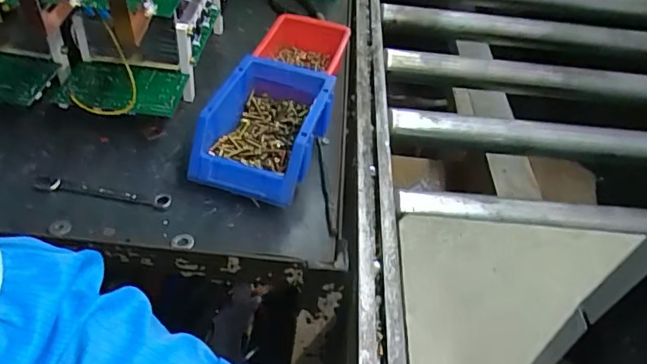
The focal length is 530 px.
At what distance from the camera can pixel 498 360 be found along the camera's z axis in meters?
0.43

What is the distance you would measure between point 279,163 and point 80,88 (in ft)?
0.76

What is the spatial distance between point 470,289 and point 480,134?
275mm

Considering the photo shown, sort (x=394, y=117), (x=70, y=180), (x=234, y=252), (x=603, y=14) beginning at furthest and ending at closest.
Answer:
1. (x=603, y=14)
2. (x=394, y=117)
3. (x=70, y=180)
4. (x=234, y=252)

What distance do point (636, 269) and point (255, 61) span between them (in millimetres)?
420

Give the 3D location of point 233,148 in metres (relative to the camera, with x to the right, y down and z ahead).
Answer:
(-0.092, -0.035, 0.537)

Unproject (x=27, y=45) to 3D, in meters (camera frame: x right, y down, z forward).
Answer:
(-0.325, -0.150, 0.582)

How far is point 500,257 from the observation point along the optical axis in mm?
512

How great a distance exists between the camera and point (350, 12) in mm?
869

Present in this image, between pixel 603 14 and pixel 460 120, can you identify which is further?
pixel 603 14

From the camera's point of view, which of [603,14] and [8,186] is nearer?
[8,186]

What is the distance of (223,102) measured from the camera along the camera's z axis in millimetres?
529

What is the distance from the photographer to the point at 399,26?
90.1 centimetres

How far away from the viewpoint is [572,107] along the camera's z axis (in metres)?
0.84

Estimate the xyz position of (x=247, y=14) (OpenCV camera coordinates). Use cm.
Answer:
(-11.1, -24.5, 76.5)

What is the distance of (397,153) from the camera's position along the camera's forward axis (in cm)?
122.6

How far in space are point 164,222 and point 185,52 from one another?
19.7 cm

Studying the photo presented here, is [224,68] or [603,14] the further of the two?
[603,14]

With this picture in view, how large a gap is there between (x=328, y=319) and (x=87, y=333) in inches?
11.03

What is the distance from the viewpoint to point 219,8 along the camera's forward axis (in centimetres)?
69.8

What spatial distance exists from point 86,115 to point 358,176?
0.30 metres

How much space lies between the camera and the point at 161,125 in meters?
0.58

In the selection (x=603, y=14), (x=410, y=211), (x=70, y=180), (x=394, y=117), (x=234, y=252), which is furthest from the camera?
(x=603, y=14)
